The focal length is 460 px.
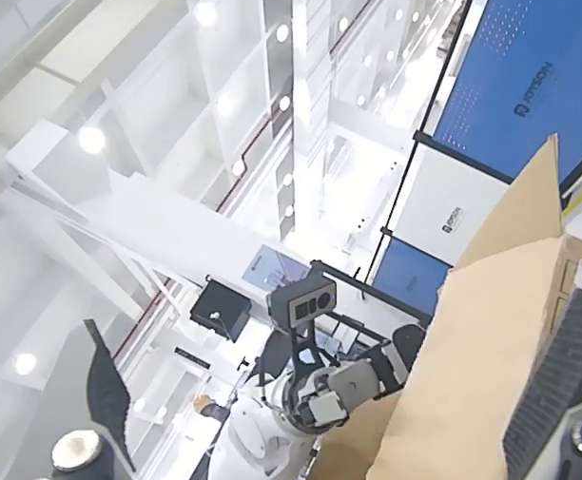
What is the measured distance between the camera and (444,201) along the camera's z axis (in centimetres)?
347.1

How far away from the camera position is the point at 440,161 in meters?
3.224

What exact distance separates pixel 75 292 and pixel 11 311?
75.9 cm

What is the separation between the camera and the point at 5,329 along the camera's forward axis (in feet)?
17.742

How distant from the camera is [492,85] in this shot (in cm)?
263.1

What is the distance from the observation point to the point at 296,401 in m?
0.460

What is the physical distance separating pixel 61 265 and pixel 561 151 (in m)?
5.510

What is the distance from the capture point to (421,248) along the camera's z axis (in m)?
4.027

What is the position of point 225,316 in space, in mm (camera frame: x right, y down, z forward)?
(-600, 730, 4287)

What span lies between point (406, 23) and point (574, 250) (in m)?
7.608

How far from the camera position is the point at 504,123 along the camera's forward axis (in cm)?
276.4

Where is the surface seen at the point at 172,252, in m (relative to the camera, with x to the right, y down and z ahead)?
(-1.177, 0.154, 4.754)

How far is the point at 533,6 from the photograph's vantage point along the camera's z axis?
7.160 ft

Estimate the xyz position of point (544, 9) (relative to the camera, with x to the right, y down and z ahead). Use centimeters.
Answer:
(124.1, -114.4, 216.4)

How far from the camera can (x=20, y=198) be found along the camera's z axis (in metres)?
5.065
